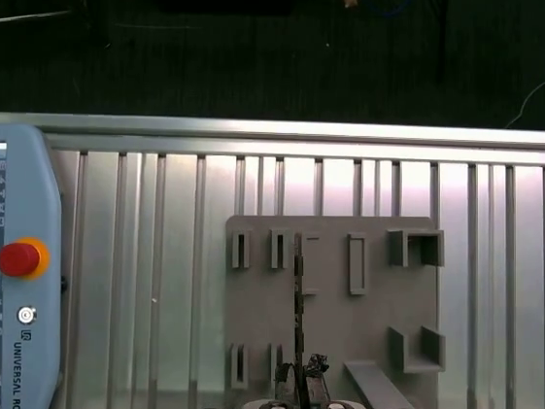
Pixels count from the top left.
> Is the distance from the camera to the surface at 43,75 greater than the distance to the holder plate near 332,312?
yep
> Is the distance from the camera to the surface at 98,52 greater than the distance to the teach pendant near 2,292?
yep
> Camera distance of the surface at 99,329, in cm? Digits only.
37.3
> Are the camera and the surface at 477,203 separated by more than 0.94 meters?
nope
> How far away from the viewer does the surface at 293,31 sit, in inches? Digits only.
50.3
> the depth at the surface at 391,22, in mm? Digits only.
1290
